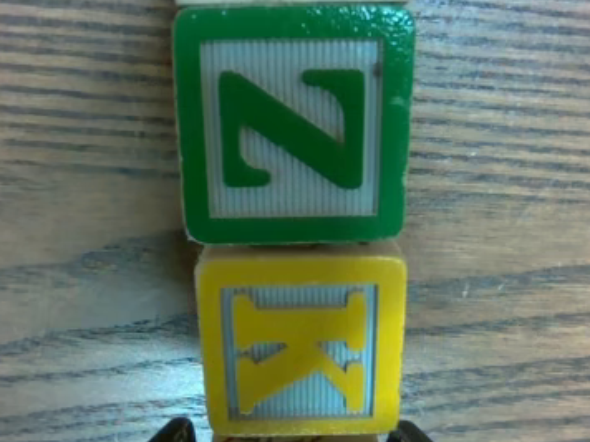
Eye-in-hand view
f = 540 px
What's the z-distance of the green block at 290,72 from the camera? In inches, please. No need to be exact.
3 inches
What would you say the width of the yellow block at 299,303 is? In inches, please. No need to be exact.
1 inch
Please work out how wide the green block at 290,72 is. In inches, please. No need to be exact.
1 inch
